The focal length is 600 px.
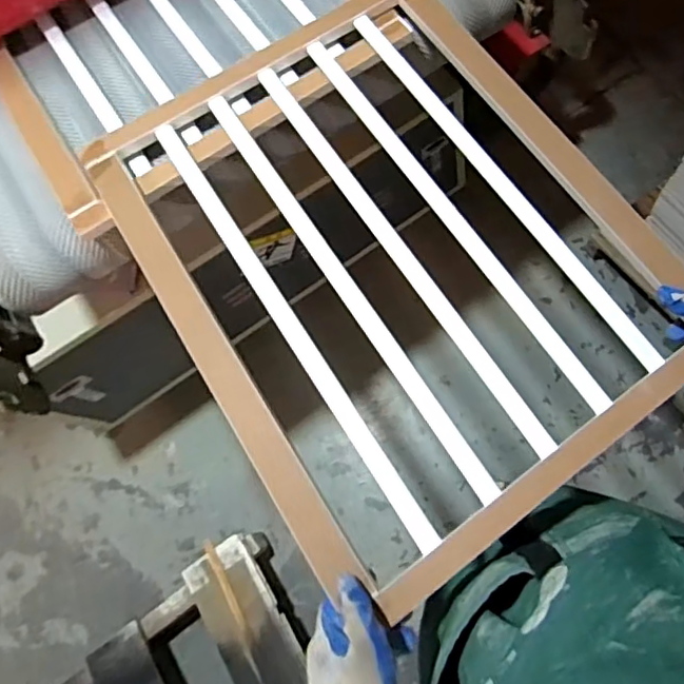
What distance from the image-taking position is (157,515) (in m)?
1.66

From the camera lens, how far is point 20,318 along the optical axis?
0.84m

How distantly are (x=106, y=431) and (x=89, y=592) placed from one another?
0.37 meters

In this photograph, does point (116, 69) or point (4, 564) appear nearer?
point (116, 69)

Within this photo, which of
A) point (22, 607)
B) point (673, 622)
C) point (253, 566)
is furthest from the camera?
point (22, 607)

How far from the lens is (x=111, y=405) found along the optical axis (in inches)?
61.84

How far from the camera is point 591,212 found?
0.61 metres

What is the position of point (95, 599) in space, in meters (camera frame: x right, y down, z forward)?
(-0.551, 0.582, 1.673)

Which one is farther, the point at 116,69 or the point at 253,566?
the point at 253,566

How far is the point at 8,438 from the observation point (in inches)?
70.74

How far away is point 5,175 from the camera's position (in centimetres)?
81.4

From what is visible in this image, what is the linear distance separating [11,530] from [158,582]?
1.333 feet

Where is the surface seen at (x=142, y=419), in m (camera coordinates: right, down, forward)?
(-0.478, 0.174, 1.693)

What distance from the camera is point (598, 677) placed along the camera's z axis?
28.3cm

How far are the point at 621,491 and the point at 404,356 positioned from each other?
41.17 inches

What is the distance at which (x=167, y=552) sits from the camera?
163.6 centimetres

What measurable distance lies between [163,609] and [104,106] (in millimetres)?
1119

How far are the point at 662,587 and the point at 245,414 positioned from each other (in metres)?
0.42

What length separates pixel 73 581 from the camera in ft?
5.56

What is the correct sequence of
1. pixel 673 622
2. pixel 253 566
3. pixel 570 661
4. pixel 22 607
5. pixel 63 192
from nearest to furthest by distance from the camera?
pixel 673 622 < pixel 570 661 < pixel 63 192 < pixel 253 566 < pixel 22 607

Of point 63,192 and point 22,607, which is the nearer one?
point 63,192

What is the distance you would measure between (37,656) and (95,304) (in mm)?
952

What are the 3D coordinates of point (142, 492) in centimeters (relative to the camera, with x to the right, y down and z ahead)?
(-46.3, 34.8, 167.9)
